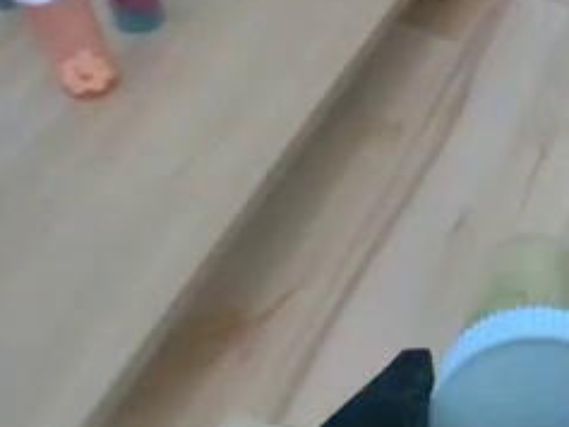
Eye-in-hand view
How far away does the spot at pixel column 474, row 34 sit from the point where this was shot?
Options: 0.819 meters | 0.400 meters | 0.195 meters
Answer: 0.400 meters
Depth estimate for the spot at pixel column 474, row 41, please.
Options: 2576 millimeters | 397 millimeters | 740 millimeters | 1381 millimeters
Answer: 397 millimeters
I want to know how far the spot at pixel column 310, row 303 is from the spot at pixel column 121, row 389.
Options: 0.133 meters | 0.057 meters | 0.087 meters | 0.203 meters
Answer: 0.087 meters
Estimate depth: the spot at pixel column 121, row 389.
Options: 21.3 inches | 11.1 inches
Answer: 11.1 inches
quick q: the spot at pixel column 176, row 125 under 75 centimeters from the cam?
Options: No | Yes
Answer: Yes
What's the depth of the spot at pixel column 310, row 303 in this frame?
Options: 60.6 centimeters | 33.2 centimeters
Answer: 33.2 centimeters
